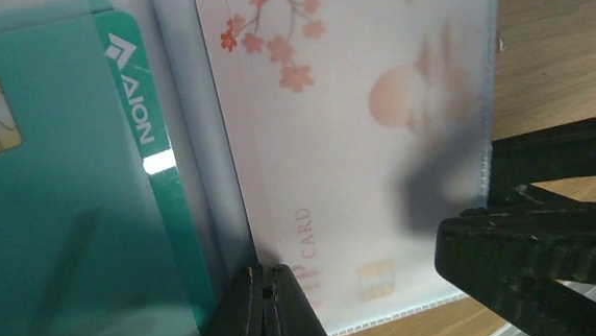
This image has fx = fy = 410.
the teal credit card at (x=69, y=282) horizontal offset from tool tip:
33mm to the left
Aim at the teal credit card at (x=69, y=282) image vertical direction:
up
